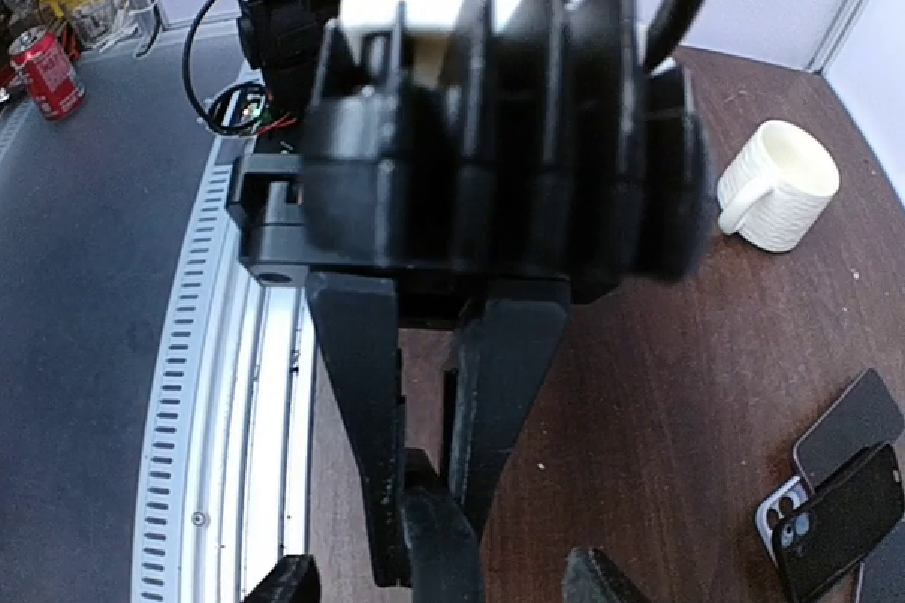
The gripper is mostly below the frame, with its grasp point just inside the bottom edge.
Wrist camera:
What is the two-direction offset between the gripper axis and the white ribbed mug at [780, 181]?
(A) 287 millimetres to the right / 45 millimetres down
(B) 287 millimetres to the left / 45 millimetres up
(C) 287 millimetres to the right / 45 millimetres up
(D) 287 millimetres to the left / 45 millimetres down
(C) 287 millimetres to the right / 45 millimetres up
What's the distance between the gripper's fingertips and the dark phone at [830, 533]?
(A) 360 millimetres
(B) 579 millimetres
(A) 360 millimetres
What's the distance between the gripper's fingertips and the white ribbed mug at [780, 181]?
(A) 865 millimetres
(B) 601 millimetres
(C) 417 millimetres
(C) 417 millimetres
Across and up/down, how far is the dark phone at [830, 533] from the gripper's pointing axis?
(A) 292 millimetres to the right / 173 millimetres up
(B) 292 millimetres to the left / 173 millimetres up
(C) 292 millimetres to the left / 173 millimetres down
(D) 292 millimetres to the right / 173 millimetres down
(D) 292 millimetres to the right / 173 millimetres down
